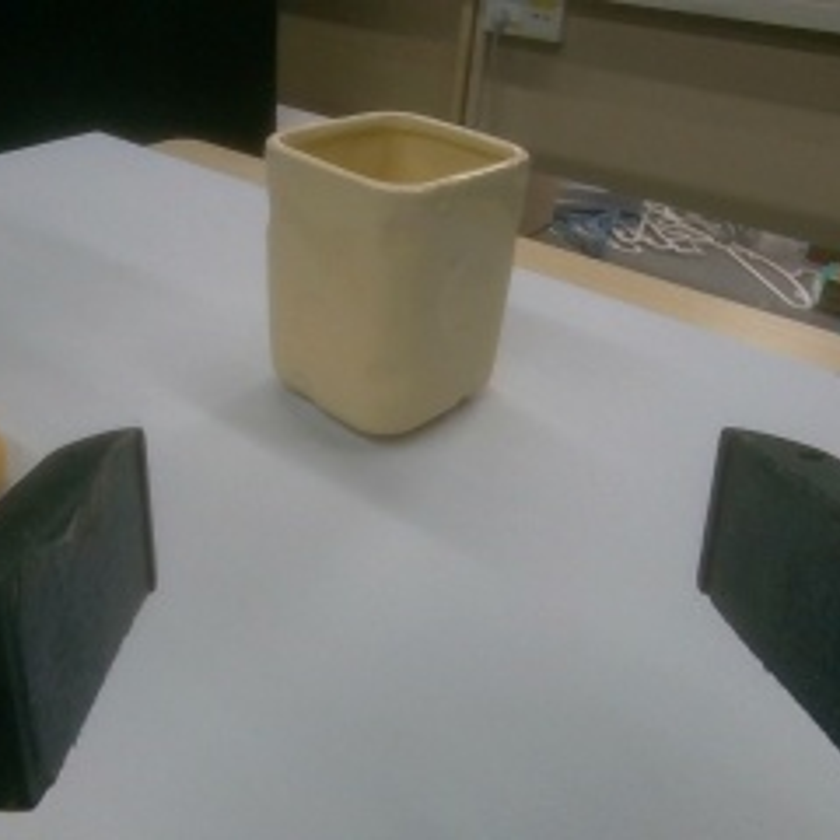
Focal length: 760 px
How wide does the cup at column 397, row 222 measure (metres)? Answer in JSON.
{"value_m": 0.096}
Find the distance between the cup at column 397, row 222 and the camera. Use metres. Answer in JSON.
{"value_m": 0.259}
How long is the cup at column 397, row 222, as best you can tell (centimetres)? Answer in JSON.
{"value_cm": 13.8}
